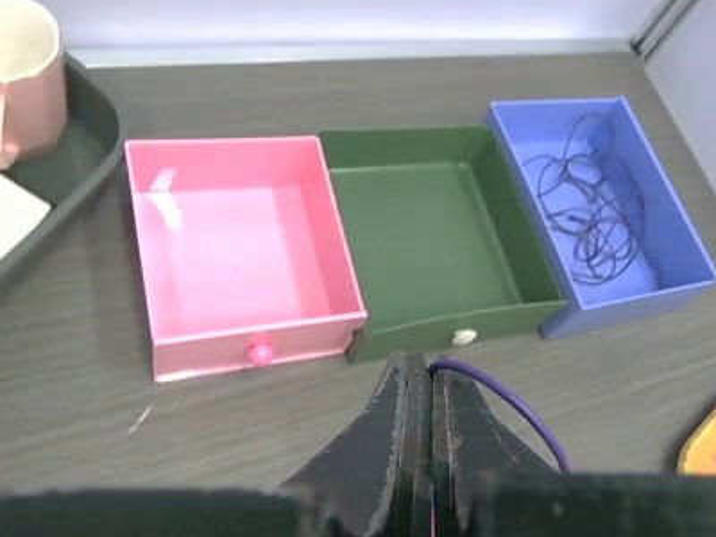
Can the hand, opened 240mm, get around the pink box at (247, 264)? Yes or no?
Yes.
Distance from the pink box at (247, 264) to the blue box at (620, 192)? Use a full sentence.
In the real scene, the blue box at (620, 192) and the pink box at (247, 264) are separated by 405mm, point to point.
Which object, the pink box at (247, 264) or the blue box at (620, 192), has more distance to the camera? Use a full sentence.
Ranking the pink box at (247, 264) and the blue box at (620, 192) by depth, the farther comes out as the blue box.
